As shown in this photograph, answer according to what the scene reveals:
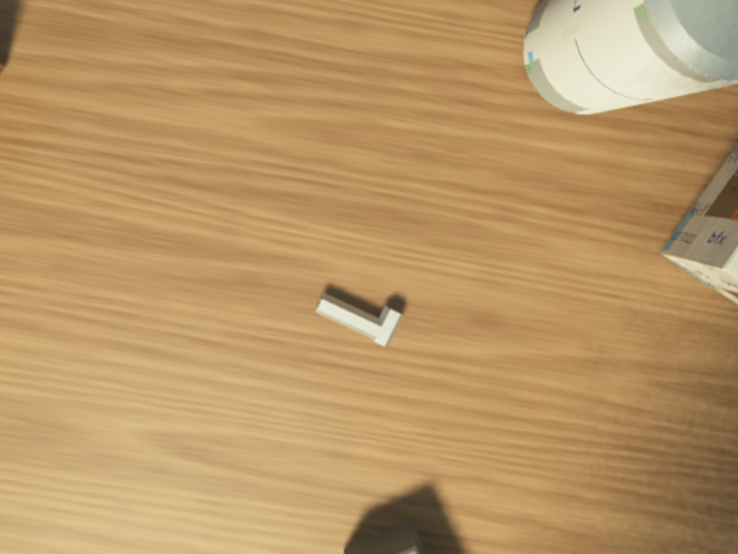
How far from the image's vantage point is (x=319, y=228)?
13.20 inches

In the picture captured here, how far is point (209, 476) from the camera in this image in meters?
0.35

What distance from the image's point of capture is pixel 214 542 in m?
0.35

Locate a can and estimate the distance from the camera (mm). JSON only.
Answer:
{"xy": [667, 27], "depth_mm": 200}

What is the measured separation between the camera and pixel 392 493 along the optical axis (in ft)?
1.16

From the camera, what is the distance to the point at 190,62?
323 millimetres

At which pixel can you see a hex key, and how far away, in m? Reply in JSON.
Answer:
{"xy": [361, 319], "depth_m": 0.333}

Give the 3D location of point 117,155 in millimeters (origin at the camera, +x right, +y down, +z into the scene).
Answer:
(-107, -52, 327)

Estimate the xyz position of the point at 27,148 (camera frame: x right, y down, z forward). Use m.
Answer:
(-0.144, -0.054, 0.325)

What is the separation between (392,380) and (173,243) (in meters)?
0.11

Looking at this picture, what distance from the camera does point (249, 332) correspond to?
34.0 centimetres

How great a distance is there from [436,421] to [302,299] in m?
0.08

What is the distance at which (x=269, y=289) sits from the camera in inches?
13.30

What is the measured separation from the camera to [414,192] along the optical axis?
33.5 centimetres
